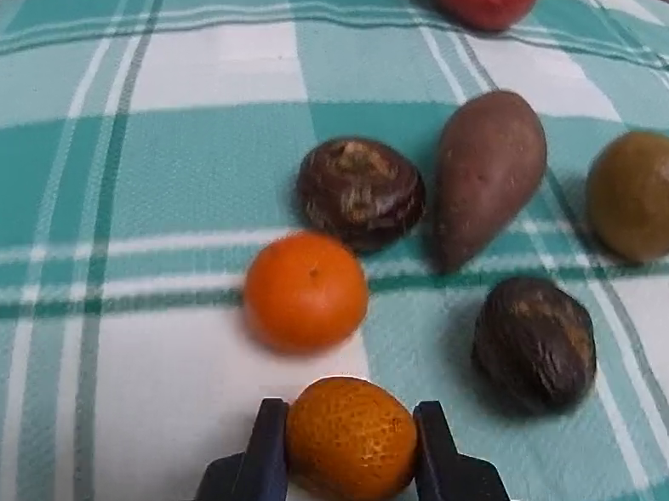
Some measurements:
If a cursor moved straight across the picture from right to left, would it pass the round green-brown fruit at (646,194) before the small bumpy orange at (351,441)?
yes
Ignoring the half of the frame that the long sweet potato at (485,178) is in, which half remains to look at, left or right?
left
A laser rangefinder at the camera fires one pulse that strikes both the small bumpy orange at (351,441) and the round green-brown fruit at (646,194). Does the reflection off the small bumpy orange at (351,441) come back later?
no
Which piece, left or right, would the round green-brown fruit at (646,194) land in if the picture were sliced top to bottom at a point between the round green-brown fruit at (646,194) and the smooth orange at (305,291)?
right
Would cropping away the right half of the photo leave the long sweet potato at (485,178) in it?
no
